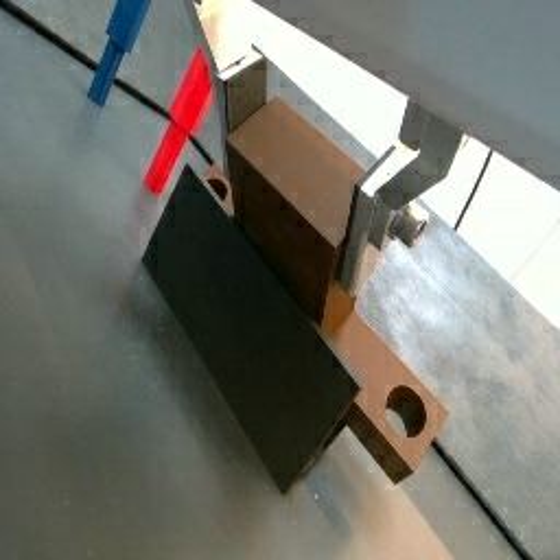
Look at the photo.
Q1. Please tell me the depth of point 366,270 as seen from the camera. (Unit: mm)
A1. Point 366,270 has a depth from the camera of 126 mm.

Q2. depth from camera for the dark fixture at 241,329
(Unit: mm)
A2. The estimated depth of the dark fixture at 241,329 from the camera is 157 mm.

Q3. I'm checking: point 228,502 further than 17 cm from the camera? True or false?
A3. false

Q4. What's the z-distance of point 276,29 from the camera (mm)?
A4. The camera is separated from point 276,29 by 775 mm.

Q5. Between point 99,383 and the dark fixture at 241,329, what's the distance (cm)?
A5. The segment joining point 99,383 and the dark fixture at 241,329 has a length of 6 cm.

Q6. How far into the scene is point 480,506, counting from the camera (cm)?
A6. The distance from the camera to point 480,506 is 30 cm.

